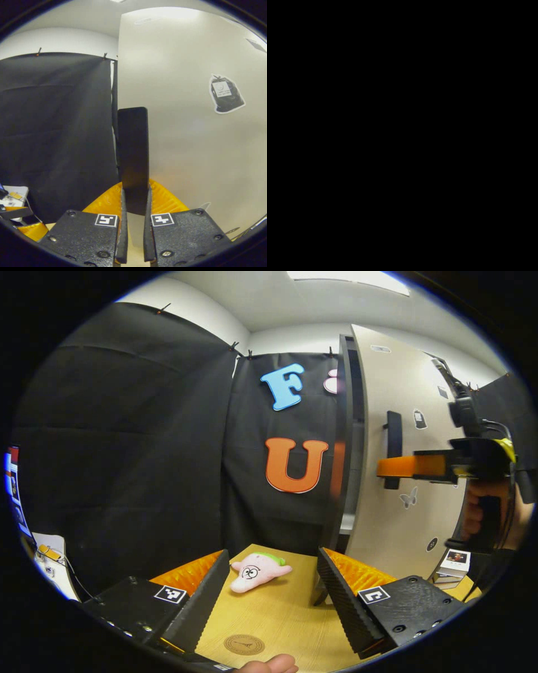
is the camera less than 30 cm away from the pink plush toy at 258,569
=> Nope
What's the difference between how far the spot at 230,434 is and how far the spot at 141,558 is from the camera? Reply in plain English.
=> Something like 43.4 cm.
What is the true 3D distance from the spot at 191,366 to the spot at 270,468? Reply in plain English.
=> Straight line: 78.2 cm.
